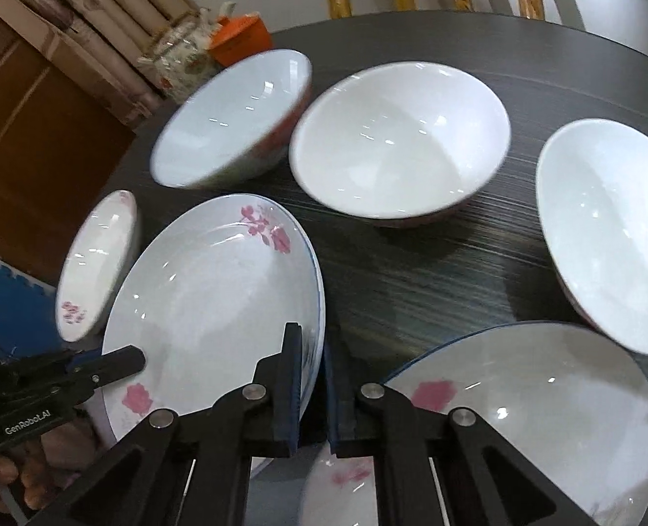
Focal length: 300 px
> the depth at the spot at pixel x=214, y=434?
About 0.060 m
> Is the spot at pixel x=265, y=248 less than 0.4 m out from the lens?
Yes
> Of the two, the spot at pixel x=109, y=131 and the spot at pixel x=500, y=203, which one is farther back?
The spot at pixel x=109, y=131
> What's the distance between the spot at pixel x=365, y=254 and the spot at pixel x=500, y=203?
About 0.086 m
